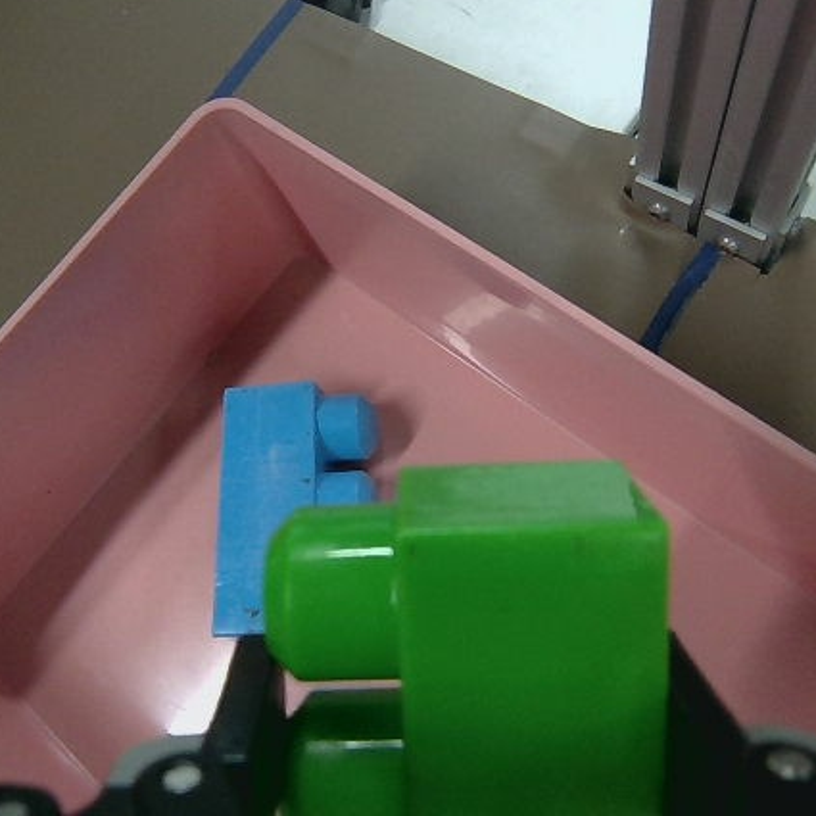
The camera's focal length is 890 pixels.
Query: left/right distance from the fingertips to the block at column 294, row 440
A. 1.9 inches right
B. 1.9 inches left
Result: B
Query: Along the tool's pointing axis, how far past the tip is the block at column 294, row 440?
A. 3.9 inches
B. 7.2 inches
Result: B
